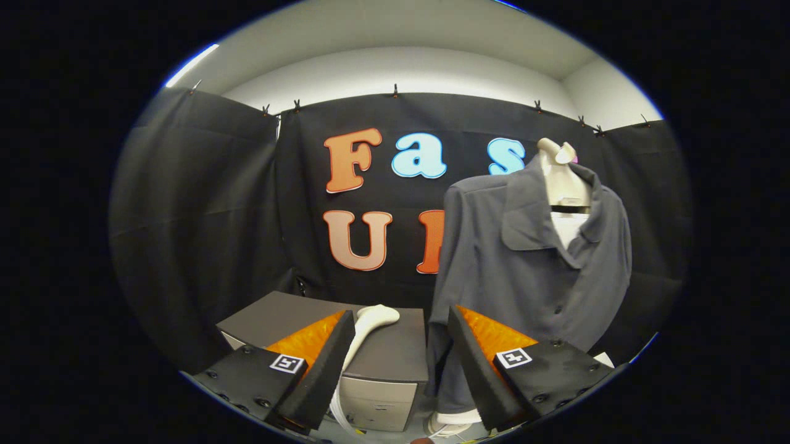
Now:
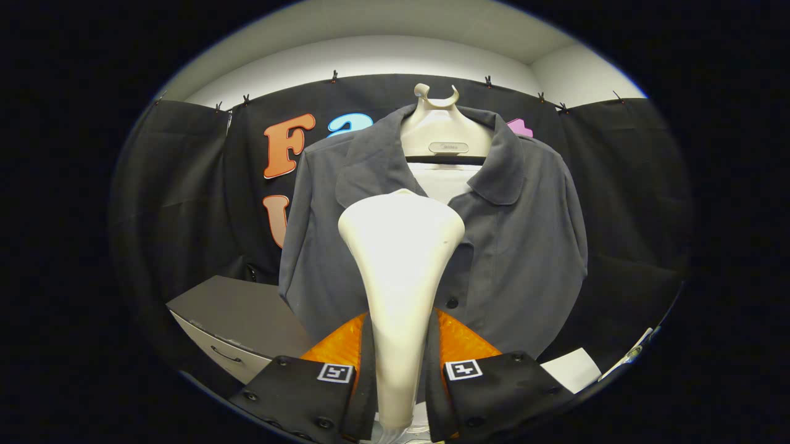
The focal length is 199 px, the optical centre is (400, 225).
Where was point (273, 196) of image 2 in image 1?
[336, 211]
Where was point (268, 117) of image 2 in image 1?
[326, 127]
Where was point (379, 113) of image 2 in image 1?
[447, 136]
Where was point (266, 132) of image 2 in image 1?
[327, 143]
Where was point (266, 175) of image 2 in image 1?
[329, 189]
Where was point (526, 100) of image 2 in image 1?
[569, 124]
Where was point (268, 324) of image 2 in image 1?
[368, 348]
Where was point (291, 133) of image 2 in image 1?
[356, 147]
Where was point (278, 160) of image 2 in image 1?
[342, 174]
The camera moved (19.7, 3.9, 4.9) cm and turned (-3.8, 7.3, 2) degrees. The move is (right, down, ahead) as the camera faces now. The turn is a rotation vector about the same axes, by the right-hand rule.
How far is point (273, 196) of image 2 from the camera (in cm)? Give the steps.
Match in image 1: (336, 211)
Lens distortion: too large to triangulate
Depth ≈ 84.3 cm
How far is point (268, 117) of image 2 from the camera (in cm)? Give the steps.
Match in image 1: (326, 127)
Lens distortion: too large to triangulate
Depth ≈ 72.8 cm
